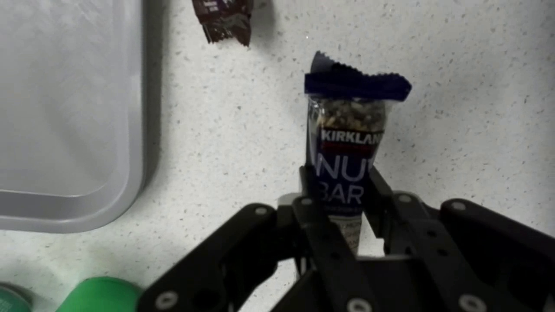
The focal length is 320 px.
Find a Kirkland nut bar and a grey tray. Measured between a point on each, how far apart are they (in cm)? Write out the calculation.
Kirkland nut bar: pixel (222, 14), depth ≈ 16.4 cm
Grey tray: pixel (72, 51), depth ≈ 18.0 cm
Gap across the image ≈ 9.0 cm
Depth gap = 18.0 − 16.4 = 1.6 cm
Distance = √(gap across the image² + depth gap²) = √(9.0² + 1.6²) = 9.1 cm
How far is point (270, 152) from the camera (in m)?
0.222
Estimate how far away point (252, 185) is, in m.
0.232
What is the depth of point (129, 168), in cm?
19.8
